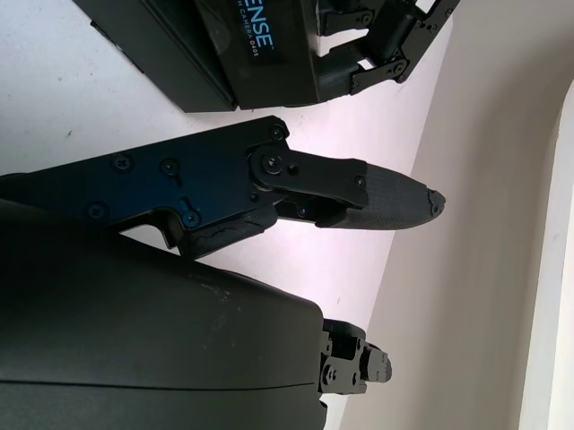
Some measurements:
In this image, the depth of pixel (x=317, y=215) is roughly 10.6 centimeters.
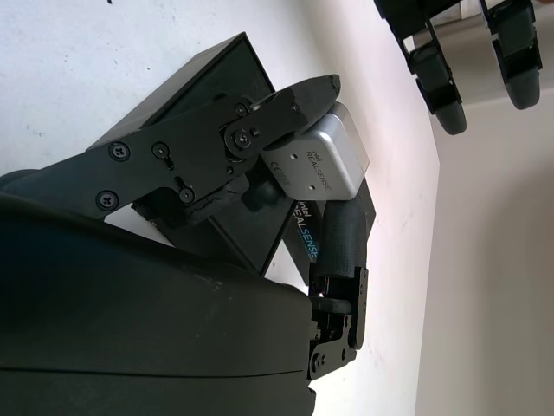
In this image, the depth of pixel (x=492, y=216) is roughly 74.1 centimeters.
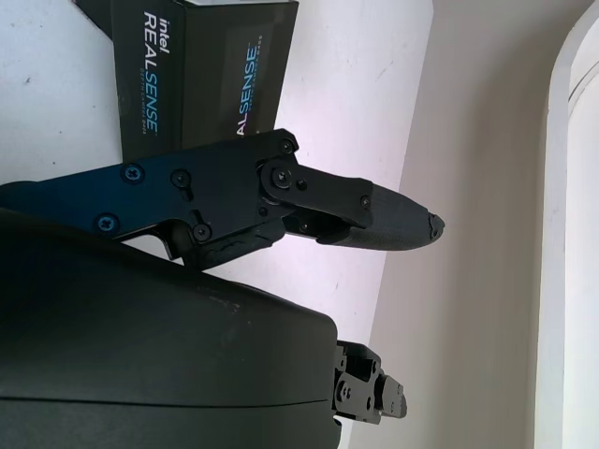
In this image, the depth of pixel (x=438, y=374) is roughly 62.1 centimeters.
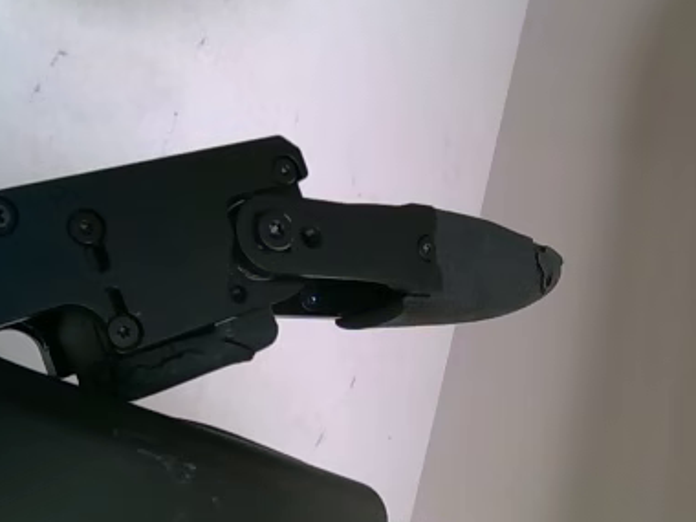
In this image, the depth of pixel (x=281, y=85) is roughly 32.6 centimeters.
